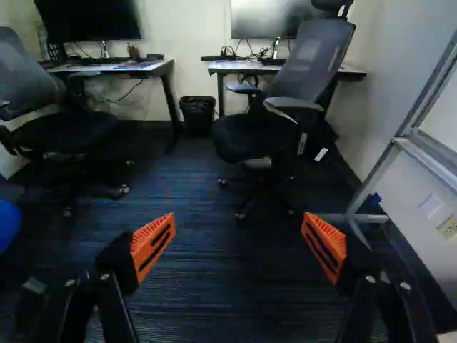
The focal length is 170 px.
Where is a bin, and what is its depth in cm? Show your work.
Position in the image: (197, 108)
Edges: (183, 116), (213, 116)
Size in the image = 213 - 183 = 30 px
Physical size ≈ 33.4 cm
Depth = focal length · physical size / size in the image = 170 · 33.4 / 30 = 189.3 cm
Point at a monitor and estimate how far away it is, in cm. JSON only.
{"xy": [70, 21], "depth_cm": 137.1}
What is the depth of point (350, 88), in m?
1.484
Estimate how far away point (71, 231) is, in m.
1.081
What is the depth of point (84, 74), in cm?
108.8
